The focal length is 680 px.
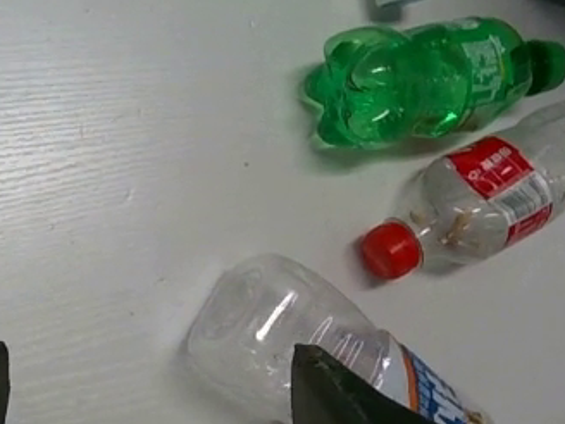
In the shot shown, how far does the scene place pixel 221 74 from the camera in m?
0.364

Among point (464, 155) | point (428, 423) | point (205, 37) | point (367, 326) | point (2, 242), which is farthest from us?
point (464, 155)

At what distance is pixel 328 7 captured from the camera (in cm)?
40.5

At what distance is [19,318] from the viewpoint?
293mm

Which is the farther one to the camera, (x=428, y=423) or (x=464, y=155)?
(x=464, y=155)

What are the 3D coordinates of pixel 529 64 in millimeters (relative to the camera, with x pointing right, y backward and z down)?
(129, -394, -77)

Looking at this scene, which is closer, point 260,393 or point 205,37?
point 260,393

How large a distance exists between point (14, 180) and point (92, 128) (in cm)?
4.6

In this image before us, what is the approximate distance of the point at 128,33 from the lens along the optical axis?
0.340 m

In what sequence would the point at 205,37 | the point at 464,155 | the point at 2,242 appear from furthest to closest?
the point at 464,155 > the point at 205,37 > the point at 2,242

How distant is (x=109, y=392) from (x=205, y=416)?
0.053 meters

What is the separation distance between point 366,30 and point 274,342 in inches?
6.60

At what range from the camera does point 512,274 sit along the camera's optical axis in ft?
1.483

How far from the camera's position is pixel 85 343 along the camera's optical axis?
0.307m

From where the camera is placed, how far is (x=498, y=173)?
0.389m

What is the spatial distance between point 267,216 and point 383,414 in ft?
0.877

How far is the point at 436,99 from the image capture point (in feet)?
1.198

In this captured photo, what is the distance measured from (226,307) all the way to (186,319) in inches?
1.15

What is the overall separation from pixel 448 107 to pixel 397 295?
10.8cm

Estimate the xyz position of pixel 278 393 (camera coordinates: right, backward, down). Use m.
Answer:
(-0.002, -0.297, 0.080)

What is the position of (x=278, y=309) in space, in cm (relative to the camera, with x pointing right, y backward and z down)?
(-0.2, -29.6, 4.3)

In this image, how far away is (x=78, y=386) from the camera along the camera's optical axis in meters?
0.303

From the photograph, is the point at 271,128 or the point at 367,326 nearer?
the point at 367,326
